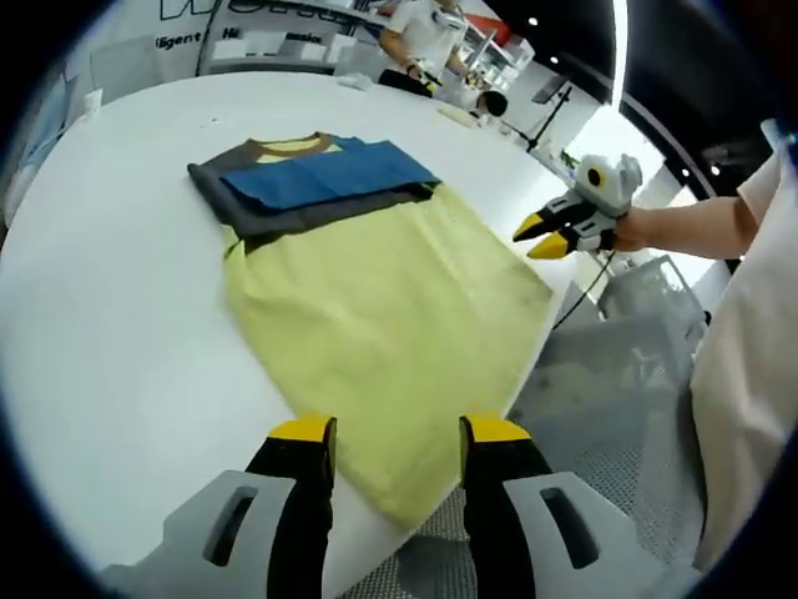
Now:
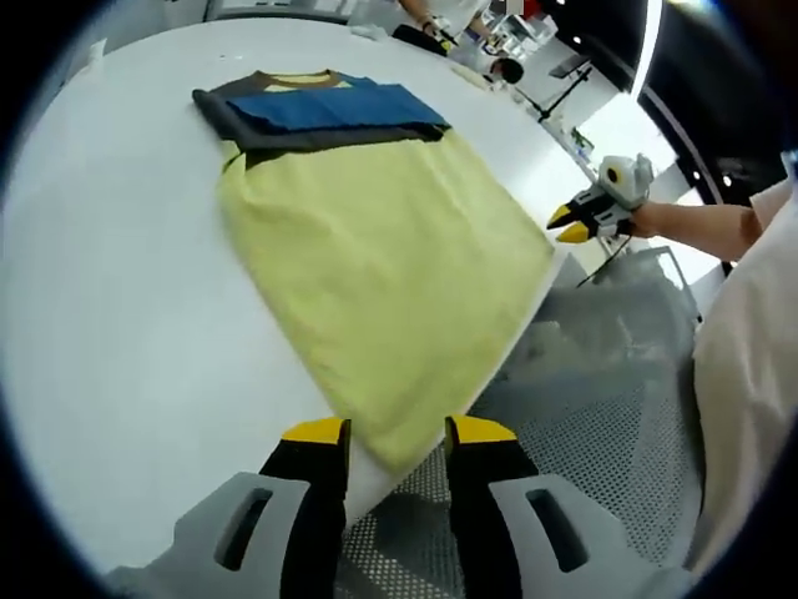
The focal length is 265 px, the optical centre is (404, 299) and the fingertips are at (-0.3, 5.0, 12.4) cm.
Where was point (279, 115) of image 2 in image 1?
[273, 193]
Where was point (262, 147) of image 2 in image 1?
[259, 233]
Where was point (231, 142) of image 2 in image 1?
[228, 227]
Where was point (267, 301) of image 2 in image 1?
[277, 390]
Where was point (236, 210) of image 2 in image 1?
[240, 305]
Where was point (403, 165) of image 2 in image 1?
[396, 233]
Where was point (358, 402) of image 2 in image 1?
[367, 471]
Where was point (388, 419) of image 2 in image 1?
[396, 484]
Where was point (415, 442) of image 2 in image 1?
[424, 499]
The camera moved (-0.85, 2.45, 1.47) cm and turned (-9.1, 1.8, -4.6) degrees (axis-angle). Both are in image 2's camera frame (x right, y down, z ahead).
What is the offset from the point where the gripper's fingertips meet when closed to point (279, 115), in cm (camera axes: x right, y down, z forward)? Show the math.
In image 1: (273, 193)
Lens distortion: too large to triangulate
Estimated depth ≈ 18.8 cm
Right of the camera ≈ -11.9 cm
Down from the camera ≈ -17.6 cm
Offset = (right, down, depth) − fingertips = (-11.9, -17.6, 18.8) − (-0.3, 5.0, 12.4) = (-11.6, -22.6, 6.4) cm
Between the fingers? no
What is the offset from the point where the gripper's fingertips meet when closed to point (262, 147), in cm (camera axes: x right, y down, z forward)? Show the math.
In image 1: (259, 233)
Lens distortion: too large to triangulate
Estimated depth ≈ 15.8 cm
Right of the camera ≈ -10.9 cm
Down from the camera ≈ -11.6 cm
Offset = (right, down, depth) − fingertips = (-10.9, -11.6, 15.8) − (-0.3, 5.0, 12.4) = (-10.6, -16.6, 3.4) cm
Between the fingers? no
